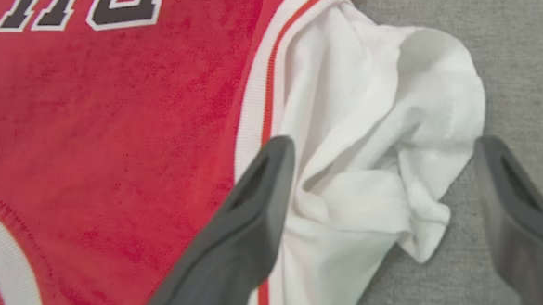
Operator: Hey, which is nearer the camera, the spot at x=512, y=189 or the spot at x=342, y=48? Tell me briefly.
Robot: That would be the spot at x=512, y=189.
Operator: Please compute the straight-line distance between the spot at x=342, y=48 and the spot at x=480, y=42. Round it. Tell me briefly.
Robot: They're about 0.08 m apart.
Operator: What distance is the spot at x=480, y=42 from the camera at? Round it. Tell me briefly.
Robot: Looks like 0.20 m.
Operator: Tell me the distance from the camera to the spot at x=79, y=178. Round it. Tell me briefly.
Robot: The camera is 0.19 m from the spot at x=79, y=178.
